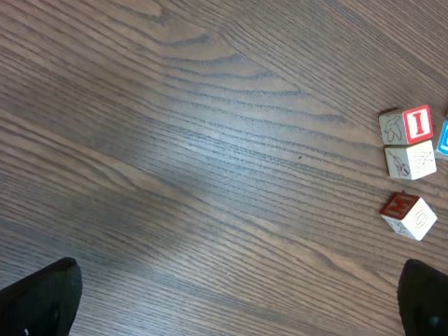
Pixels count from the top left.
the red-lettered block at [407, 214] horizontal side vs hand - right
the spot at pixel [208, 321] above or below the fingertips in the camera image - below
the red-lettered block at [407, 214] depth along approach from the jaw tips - 15.9 cm
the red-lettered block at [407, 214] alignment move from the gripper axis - right: 15.8 cm, down: 8.6 cm
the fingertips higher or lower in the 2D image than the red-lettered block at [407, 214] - lower
